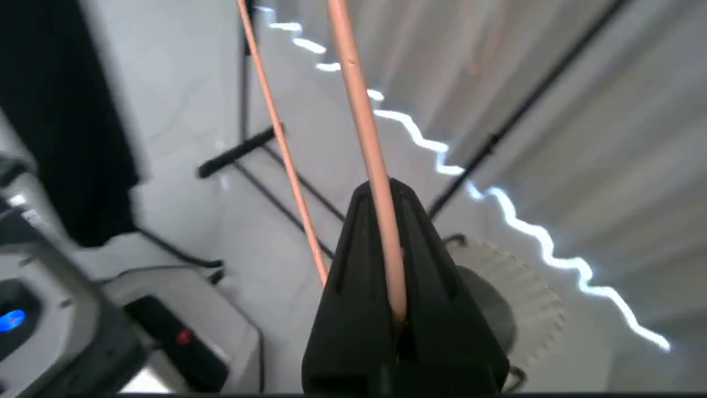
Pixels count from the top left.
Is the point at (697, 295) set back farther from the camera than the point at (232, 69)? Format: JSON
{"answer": false}

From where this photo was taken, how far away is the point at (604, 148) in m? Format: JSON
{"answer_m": 1.13}

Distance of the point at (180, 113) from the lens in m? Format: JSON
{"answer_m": 1.43}

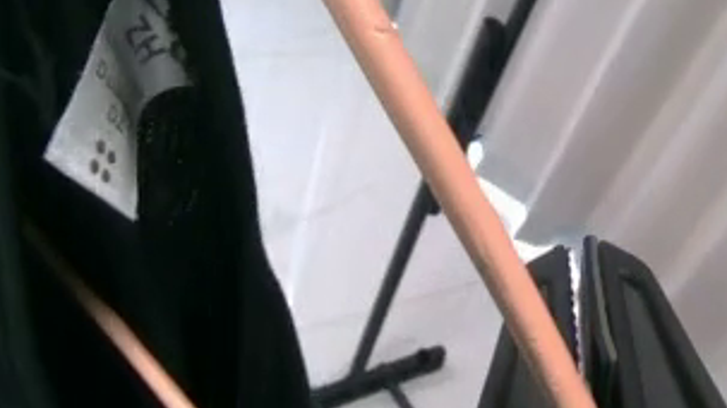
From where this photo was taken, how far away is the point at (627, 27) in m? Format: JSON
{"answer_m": 1.38}

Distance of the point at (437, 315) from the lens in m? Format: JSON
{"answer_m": 1.54}

